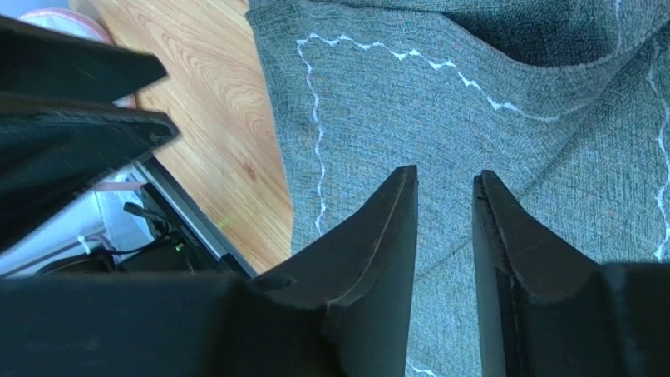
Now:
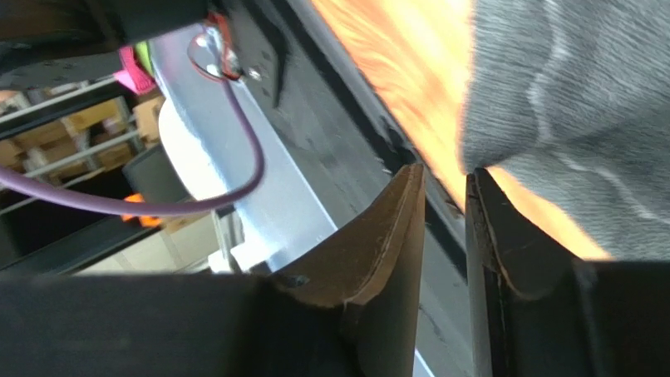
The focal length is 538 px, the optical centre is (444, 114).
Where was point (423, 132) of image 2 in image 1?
hidden
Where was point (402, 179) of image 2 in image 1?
on the gripper
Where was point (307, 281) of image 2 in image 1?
on the gripper
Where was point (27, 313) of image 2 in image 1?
on the gripper
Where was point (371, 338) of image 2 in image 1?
on the gripper
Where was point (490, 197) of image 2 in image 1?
on the gripper
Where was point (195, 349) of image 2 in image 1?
on the gripper
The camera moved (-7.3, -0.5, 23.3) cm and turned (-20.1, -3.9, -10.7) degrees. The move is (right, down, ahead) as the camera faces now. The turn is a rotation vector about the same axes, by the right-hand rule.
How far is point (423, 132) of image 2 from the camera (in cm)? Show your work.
Match in image 1: hidden, so can't triangulate
Estimated depth ≈ 22.5 cm
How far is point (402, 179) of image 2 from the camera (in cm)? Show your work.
Match in image 1: it moves with the camera, so can't triangulate
Estimated depth ≈ 13.0 cm
